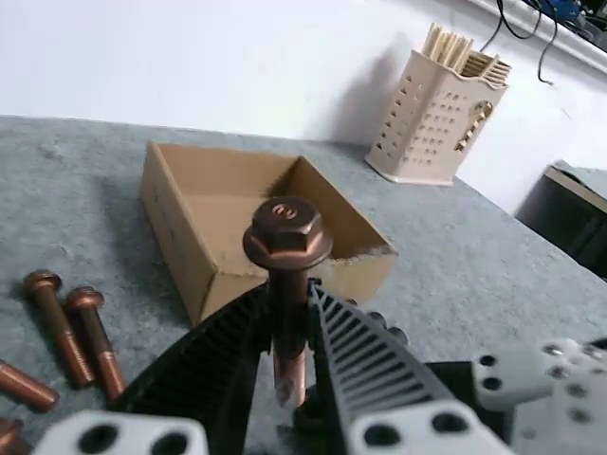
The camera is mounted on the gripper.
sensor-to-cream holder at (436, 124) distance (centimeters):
59
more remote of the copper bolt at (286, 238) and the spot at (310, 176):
spot at (310, 176)
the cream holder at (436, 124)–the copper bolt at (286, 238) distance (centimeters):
54
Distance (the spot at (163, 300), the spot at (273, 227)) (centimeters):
20
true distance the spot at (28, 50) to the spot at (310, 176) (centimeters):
28
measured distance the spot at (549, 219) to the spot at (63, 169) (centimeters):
142
